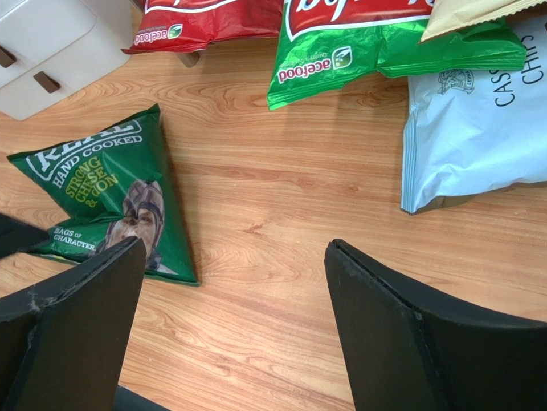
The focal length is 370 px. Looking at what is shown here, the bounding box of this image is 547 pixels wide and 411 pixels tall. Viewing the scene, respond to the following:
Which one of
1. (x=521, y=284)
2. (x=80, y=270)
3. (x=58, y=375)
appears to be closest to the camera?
(x=58, y=375)

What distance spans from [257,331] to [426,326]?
31.4cm

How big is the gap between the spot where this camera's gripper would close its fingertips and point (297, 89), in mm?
203

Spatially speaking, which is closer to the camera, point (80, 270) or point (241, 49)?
point (80, 270)

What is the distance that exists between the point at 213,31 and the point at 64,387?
348 mm

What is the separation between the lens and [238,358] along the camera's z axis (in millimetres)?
365

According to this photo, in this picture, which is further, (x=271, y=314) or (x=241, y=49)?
(x=241, y=49)

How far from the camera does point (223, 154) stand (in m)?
0.44

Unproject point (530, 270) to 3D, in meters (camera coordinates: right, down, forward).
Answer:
(0.201, 0.051, 0.310)

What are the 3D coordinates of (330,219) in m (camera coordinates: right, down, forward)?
(0.055, 0.014, 0.376)

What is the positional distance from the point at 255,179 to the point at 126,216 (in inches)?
5.87

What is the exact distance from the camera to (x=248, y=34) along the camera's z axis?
0.34m

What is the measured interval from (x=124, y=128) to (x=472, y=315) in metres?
0.42

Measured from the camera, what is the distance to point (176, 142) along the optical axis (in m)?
0.47

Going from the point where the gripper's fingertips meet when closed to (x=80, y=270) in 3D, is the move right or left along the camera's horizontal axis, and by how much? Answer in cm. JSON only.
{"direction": "left", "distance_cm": 3.9}

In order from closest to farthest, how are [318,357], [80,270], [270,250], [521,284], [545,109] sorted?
[80,270]
[545,109]
[521,284]
[318,357]
[270,250]

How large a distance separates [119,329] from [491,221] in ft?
1.04

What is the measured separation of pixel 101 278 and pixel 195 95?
424 millimetres

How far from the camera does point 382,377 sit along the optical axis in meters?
0.10

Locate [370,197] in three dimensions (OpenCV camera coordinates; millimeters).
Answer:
(92, -8, 368)

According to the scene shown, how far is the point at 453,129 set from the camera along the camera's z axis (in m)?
0.28

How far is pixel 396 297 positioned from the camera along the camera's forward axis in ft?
0.29

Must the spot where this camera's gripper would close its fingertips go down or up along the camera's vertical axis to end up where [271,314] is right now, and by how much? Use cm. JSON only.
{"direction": "down", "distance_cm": 9.1}

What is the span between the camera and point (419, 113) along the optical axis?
0.32 meters

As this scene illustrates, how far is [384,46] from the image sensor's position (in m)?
0.28

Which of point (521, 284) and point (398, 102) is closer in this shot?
point (521, 284)

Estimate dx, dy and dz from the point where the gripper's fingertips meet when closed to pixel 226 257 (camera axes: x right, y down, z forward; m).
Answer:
(-0.035, 0.040, 0.253)
